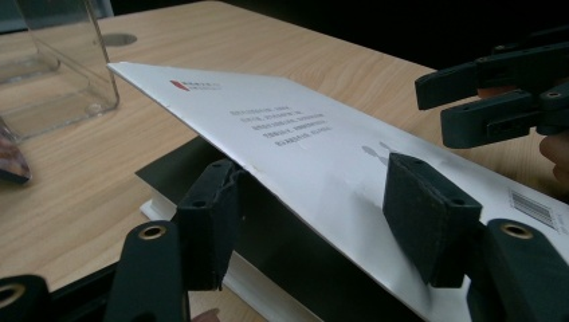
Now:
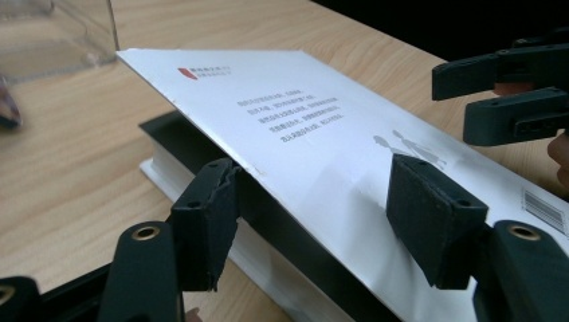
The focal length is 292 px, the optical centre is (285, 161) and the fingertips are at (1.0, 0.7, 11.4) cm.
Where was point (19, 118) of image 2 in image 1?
[29, 173]
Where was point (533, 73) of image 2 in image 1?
[513, 76]
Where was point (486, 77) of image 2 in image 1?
[467, 84]
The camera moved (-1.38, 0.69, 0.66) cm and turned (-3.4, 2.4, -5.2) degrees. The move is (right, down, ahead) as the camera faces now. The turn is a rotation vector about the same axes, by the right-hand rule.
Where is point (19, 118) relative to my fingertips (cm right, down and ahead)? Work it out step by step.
Same point in image 1: (29, 173)
Lens distortion: small
With the camera's turn undone = (29, 173) rotated by (3.4, -2.4, 5.2) degrees = (7, 131)
Parallax in y = 131 - 118 = 13 px
Pixels from centre = 131 - 161 = -30 px
Depth = (focal length * move down - pixels from centre * move ahead) / parallax = (292 * 0.69 - (-30) * 0.66) / 13 = (201.48 - (-19.8)) / 13 = 221.28 / 13 = 17.0 cm
Right of the camera = (x - centre x) * depth / focal length = (19 - 285) * 17.0 / 292 = -15.5 cm
Down from the camera = (y - centre y) * depth / focal length = (118 - 161) * 17.0 / 292 = -2.5 cm
Offset = (right, down, depth) - fingertips = (-15.5, -2.5, 17.0) - (1.0, 0.7, 11.4) = (-16.5, -3.2, 5.6) cm
If I closed now, would that point be between the fingertips? no
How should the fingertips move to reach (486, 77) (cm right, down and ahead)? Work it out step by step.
Same point in image 1: (467, 84)
Lens distortion: small
With the camera's turn undone = (467, 84) rotated by (3.4, -2.4, 5.2) degrees = (460, 84)
Parallax in x = 460 - 486 = -26 px
Pixels from centre = 460 - 285 = 175 px
Depth = (focal length * move right - pixels from centre * move ahead) / parallax = (292 * (-1.38) - 175 * 0.66) / (-26) = (-402.96 - 115.5) / (-26) = -518.46 / (-26) = 19.9 cm
Right of the camera ≈ 13.8 cm
Down from the camera ≈ -5.9 cm
Offset = (right, down, depth) - fingertips = (13.8, -5.9, 19.9) - (1.0, 0.7, 11.4) = (12.8, -6.6, 8.5) cm
If I closed now, would that point be between the fingertips? no
